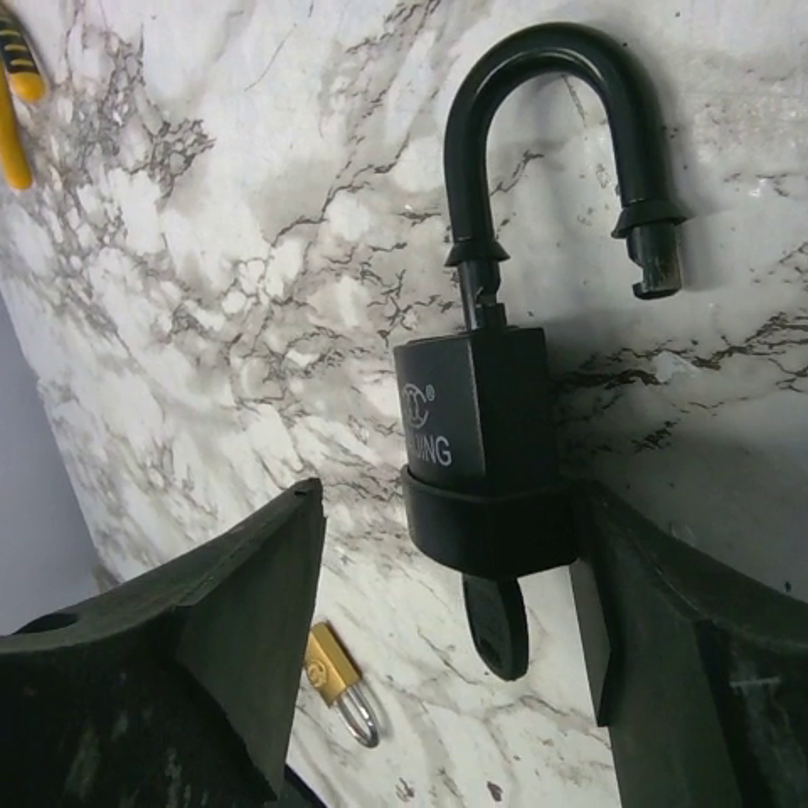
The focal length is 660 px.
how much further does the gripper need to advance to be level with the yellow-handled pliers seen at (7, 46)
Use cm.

27.1

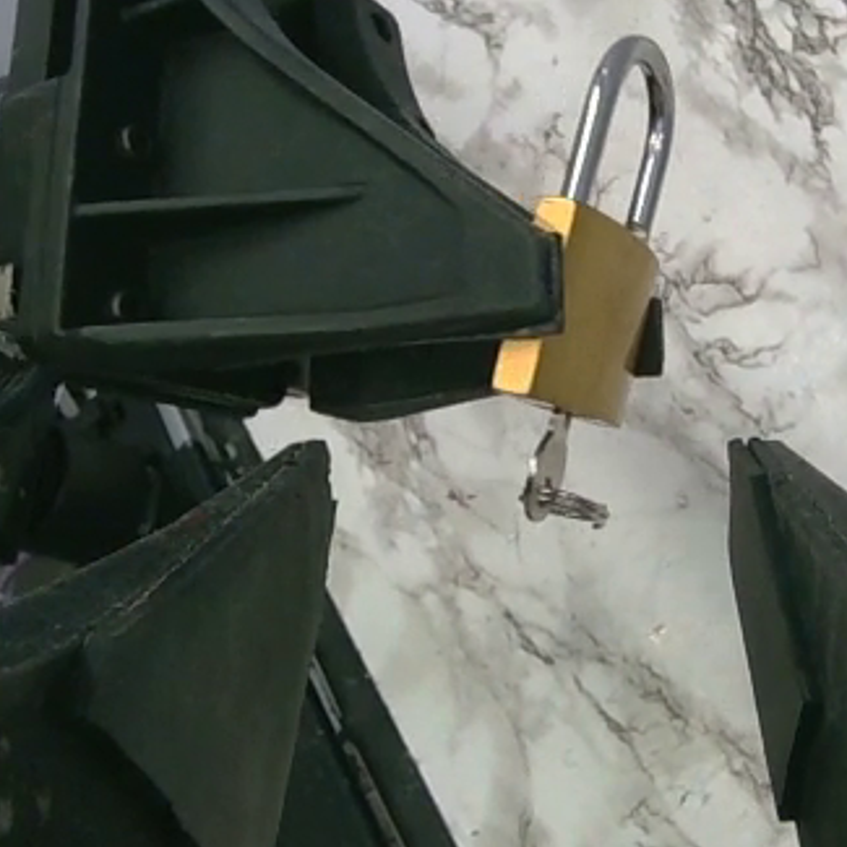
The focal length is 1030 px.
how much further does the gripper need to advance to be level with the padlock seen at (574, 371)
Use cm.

1.6

